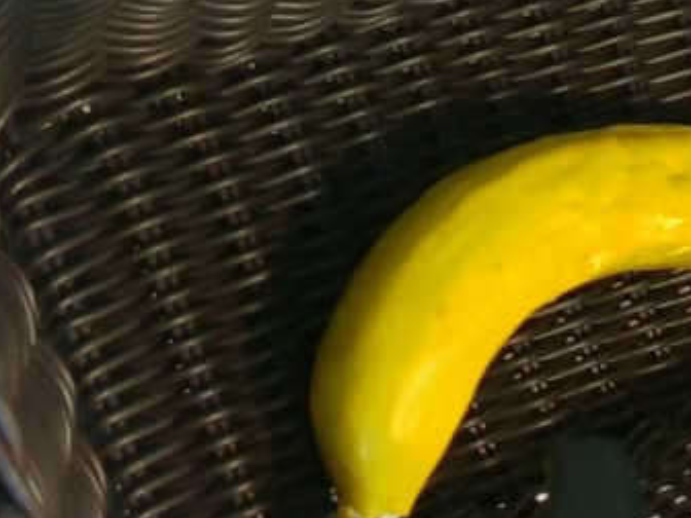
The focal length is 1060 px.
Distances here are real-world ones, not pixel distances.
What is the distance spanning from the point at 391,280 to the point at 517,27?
9.2 centimetres

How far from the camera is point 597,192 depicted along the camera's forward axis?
0.276m

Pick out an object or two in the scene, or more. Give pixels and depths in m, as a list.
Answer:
- banana [583, 245]: 0.275 m

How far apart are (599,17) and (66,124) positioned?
159 millimetres

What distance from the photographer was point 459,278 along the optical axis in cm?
26.4

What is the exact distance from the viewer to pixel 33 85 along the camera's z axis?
0.263 meters

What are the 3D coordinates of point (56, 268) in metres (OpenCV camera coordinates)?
(-0.071, 0.002, 0.273)

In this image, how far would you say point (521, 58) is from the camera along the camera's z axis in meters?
0.308

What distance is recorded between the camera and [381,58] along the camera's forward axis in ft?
0.962

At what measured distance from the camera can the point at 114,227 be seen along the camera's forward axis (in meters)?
0.277

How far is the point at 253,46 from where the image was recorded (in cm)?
27.9

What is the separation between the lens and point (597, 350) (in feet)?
1.059

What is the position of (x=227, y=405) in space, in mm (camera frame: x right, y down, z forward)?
(-31, 38, 291)

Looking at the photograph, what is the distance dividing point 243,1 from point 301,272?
75 millimetres

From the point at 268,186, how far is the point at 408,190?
4.0 centimetres
